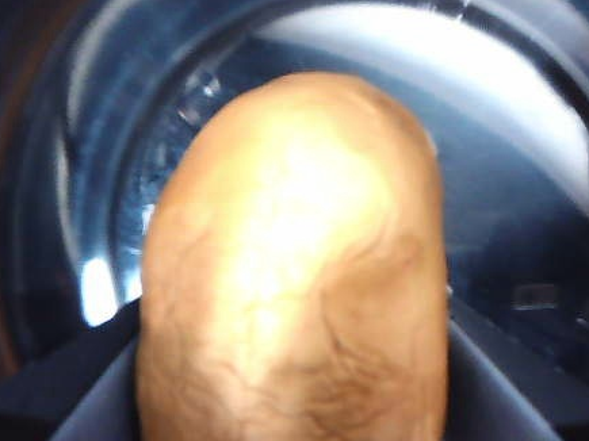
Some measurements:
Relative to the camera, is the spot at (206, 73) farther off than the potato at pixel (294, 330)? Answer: yes
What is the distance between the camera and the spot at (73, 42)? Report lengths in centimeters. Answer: 15.4 centimeters
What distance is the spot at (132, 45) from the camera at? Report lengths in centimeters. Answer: 16.3 centimeters
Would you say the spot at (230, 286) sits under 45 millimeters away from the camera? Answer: no
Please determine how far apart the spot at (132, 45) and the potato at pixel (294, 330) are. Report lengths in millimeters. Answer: 110 millimeters
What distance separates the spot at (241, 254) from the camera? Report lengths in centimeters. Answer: 8.5 centimeters
